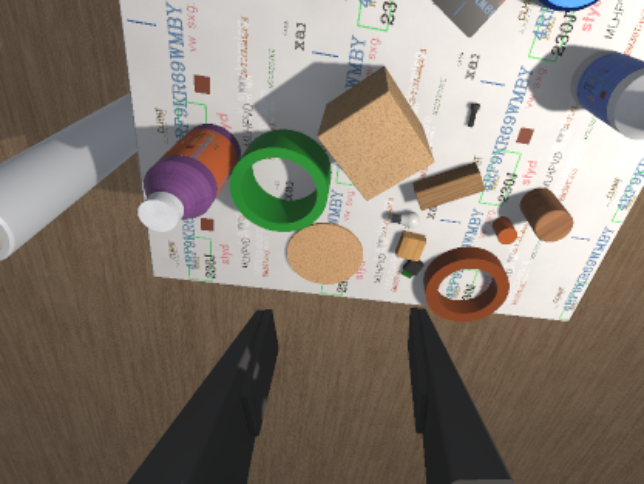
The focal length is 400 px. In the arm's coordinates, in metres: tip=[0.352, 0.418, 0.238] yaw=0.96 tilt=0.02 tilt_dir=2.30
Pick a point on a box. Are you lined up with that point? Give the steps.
Box: at (374, 135)
Going straight down, the gripper lands at: (360, 74)
Error right in the picture: about 0.013 m
Error up in the picture: about -0.027 m
Picture right, in the arm's axes = (cos(yaw), sin(yaw)) = (cos(0.96), sin(0.96)) = (0.574, 0.819)
Picture up, in the arm's axes = (-sin(yaw), cos(yaw)) = (-0.819, 0.574)
Move = error right * picture right + error up * picture up = 0.013 * (0.574, 0.819) + (-0.027) * (-0.819, 0.574) = (0.030, -0.005) m
New position = tip + move = (0.352, 0.418) + (0.030, -0.005) = (0.382, 0.413) m
Length of the move = sqrt(0.030^2 + (-0.005)^2) = 0.030 m
Lined up (within 0.02 m)? 0.030 >= 0.02, so no
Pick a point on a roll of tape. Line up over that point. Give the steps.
Roll of tape: at (269, 204)
Going straight down, the gripper lands at: (360, 74)
Error right in the picture: about -0.103 m
Error up in the picture: about -0.138 m
Picture right, in the arm's axes = (cos(yaw), sin(yaw)) = (cos(0.96), sin(0.96)) = (0.574, 0.819)
Picture up, in the arm's axes = (-sin(yaw), cos(yaw)) = (-0.819, 0.574)
Move = error right * picture right + error up * picture up = -0.103 * (0.574, 0.819) + (-0.138) * (-0.819, 0.574) = (0.054, -0.164) m
New position = tip + move = (0.352, 0.418) + (0.054, -0.164) = (0.406, 0.254) m
Length of the move = sqrt(0.054^2 + (-0.164)^2) = 0.173 m
Lined up to begin with (within 0.02 m)? 0.173 >= 0.02, so no
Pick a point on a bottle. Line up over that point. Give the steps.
Bottle: at (189, 177)
Going straight down, the gripper lands at: (360, 74)
Error right in the picture: about -0.143 m
Error up in the picture: about -0.061 m
Picture right, in the arm's axes = (cos(yaw), sin(yaw)) = (cos(0.96), sin(0.96)) = (0.574, 0.819)
Picture up, in the arm's axes = (-sin(yaw), cos(yaw)) = (-0.819, 0.574)
Move = error right * picture right + error up * picture up = -0.143 * (0.574, 0.819) + (-0.061) * (-0.819, 0.574) = (-0.032, -0.152) m
New position = tip + move = (0.352, 0.418) + (-0.032, -0.152) = (0.320, 0.266) m
Length of the move = sqrt((-0.032)^2 + (-0.152)^2) = 0.155 m
Lined up to begin with (within 0.02 m)? 0.155 >= 0.02, so no
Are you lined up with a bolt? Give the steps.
Bolt: at (473, 113)
Going straight down, the gripper lands at: (360, 74)
Error right in the picture: about 0.115 m
Error up in the picture: about -0.038 m
Picture right, in the arm's axes = (cos(yaw), sin(yaw)) = (cos(0.96), sin(0.96)) = (0.574, 0.819)
Picture up, in the arm's axes = (-sin(yaw), cos(yaw)) = (-0.819, 0.574)
Move = error right * picture right + error up * picture up = 0.115 * (0.574, 0.819) + (-0.038) * (-0.819, 0.574) = (0.097, 0.072) m
New position = tip + move = (0.352, 0.418) + (0.097, 0.072) = (0.449, 0.490) m
Length of the move = sqrt(0.097^2 + 0.072^2) = 0.121 m
Lined up (within 0.02 m)? 0.121 >= 0.02, so no
